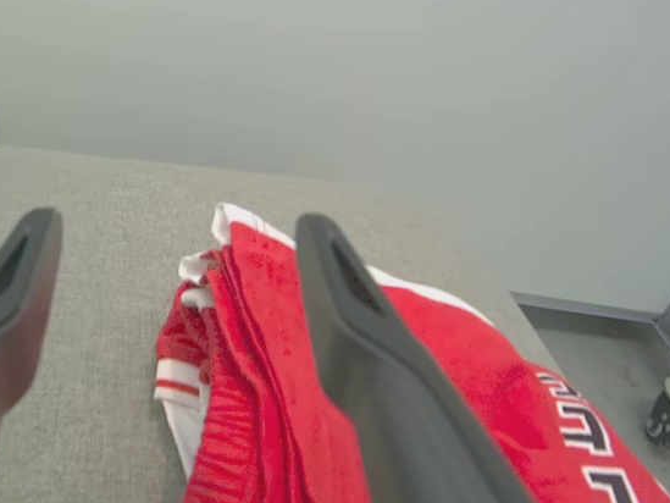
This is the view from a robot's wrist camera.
1. Which one's further back, the point at (201, 377) or the point at (601, 154)?
The point at (601, 154).
2. Is the point at (620, 186) or the point at (190, 18) the nearer one?
The point at (190, 18).
3. Which one's nearer, the point at (3, 324) or the point at (583, 192)?
The point at (3, 324).
